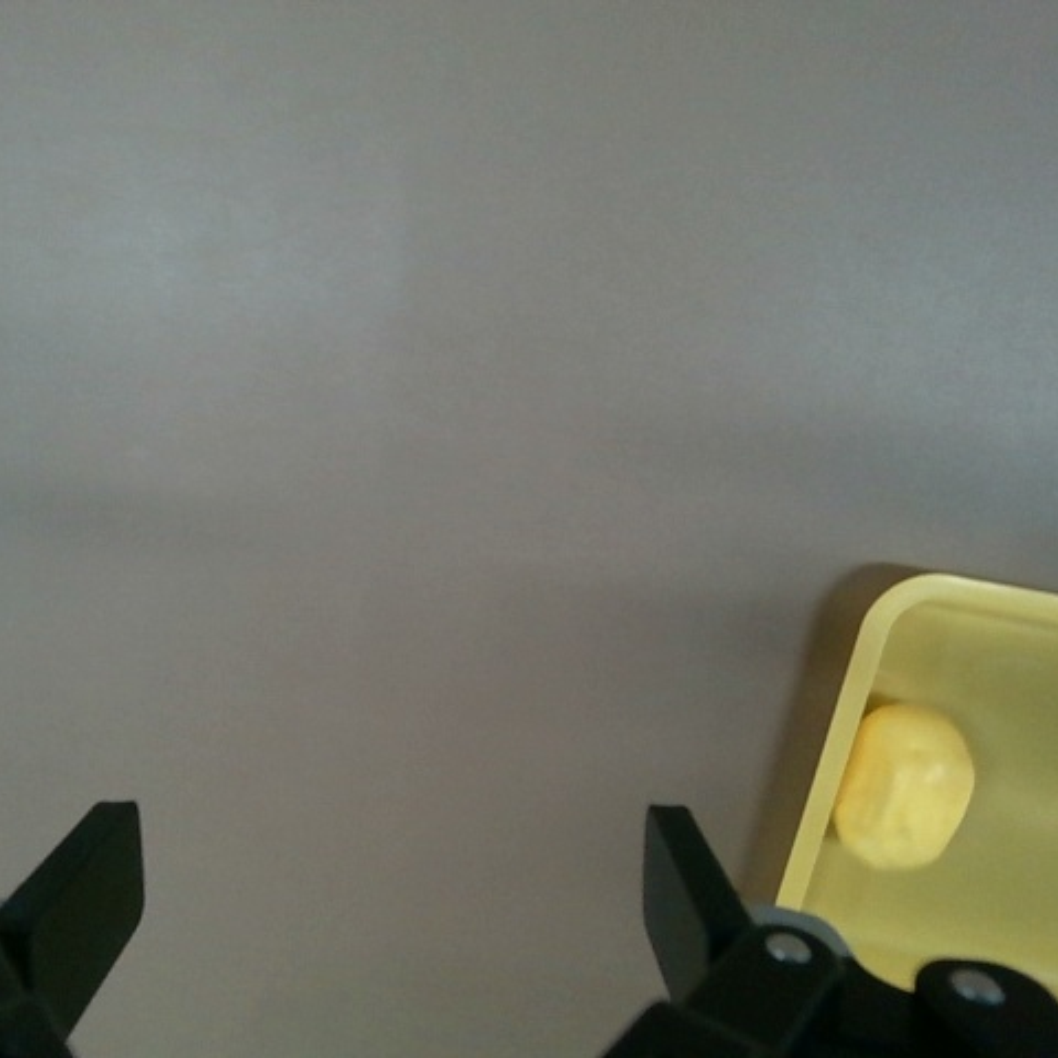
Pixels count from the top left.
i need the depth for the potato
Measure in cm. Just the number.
43.7
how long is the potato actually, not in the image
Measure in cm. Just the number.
8.9
